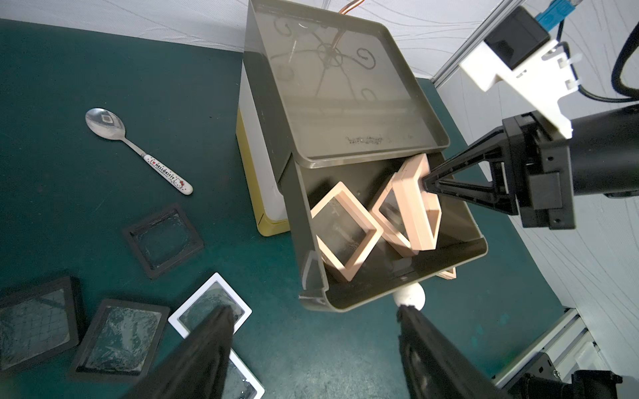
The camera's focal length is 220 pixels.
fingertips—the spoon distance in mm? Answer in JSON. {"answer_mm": 400}
